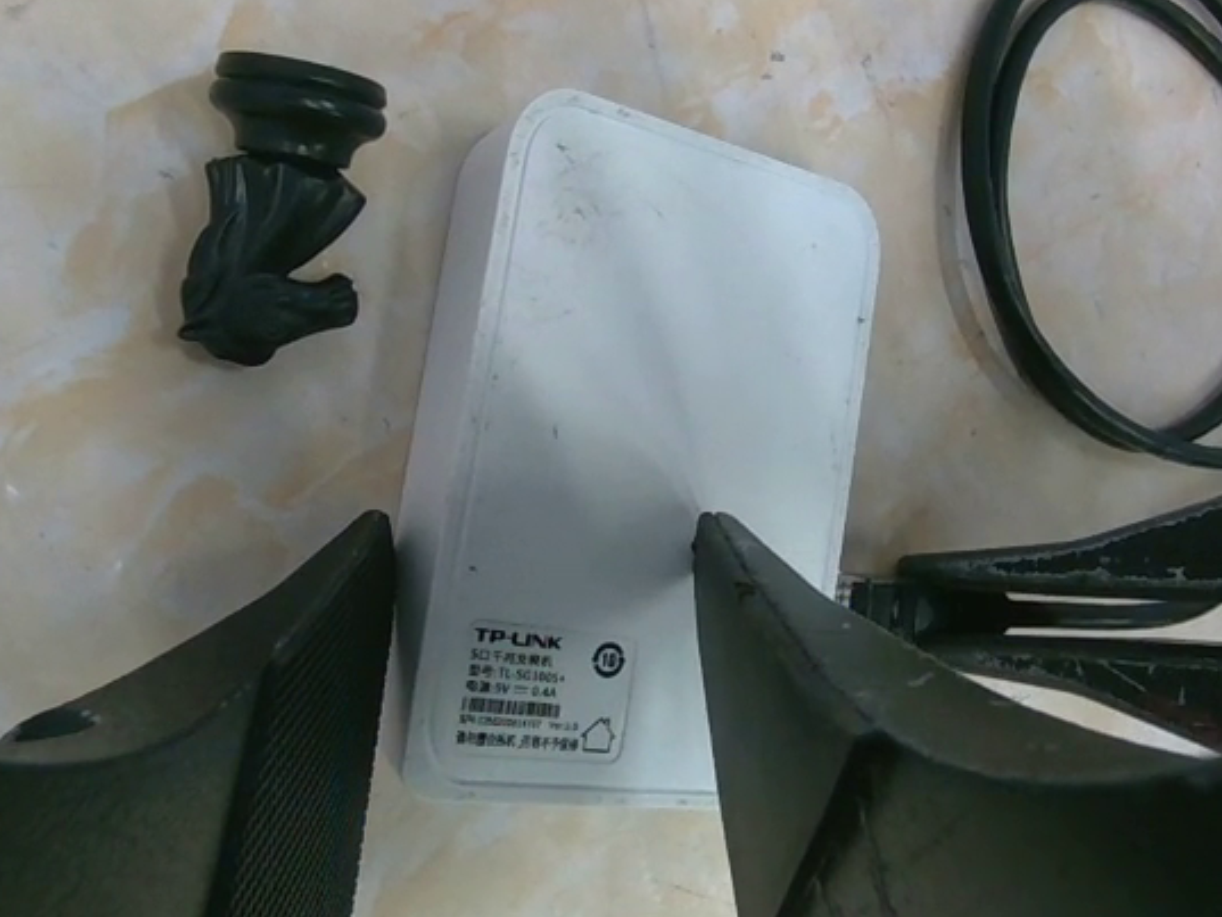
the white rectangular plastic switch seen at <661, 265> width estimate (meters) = 0.071
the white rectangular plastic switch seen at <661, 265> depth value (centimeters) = 14.9
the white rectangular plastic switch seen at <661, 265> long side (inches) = 4.0
